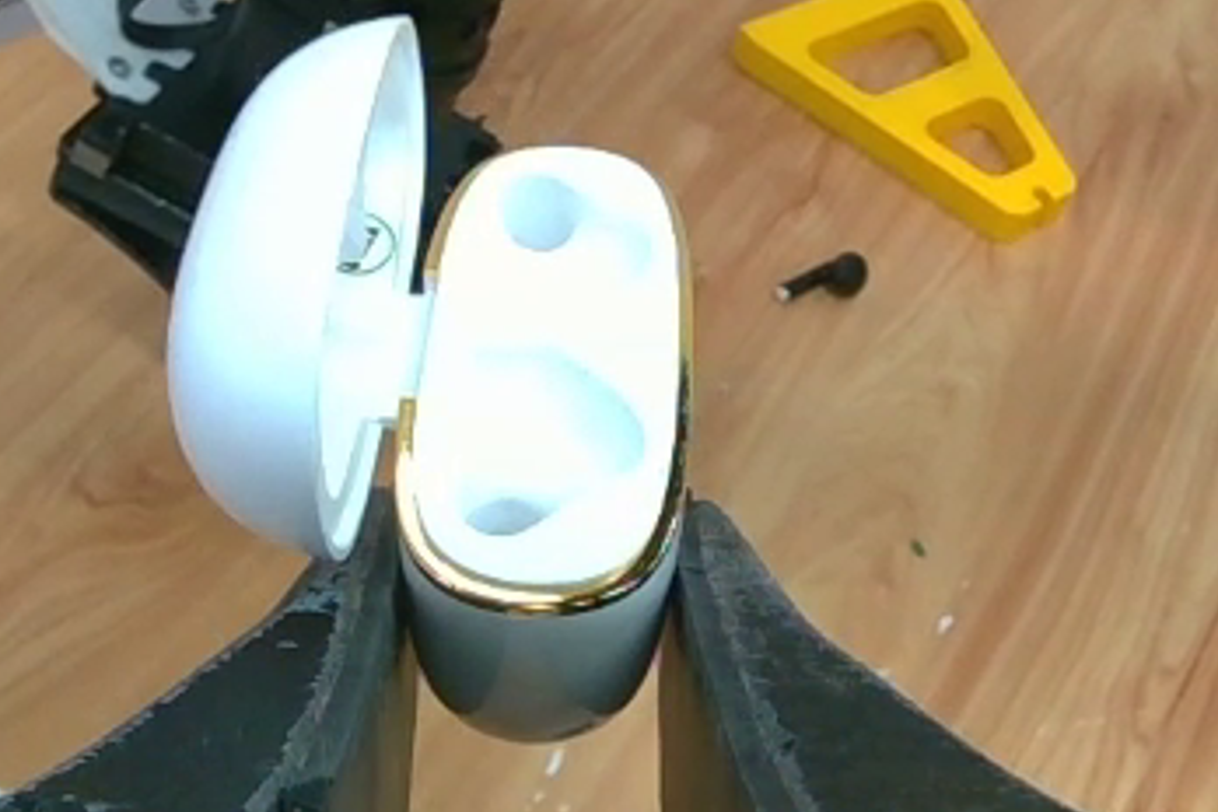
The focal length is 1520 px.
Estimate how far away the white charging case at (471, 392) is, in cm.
11.4
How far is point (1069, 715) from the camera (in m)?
0.439
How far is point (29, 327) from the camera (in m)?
0.482
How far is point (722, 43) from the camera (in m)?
0.591
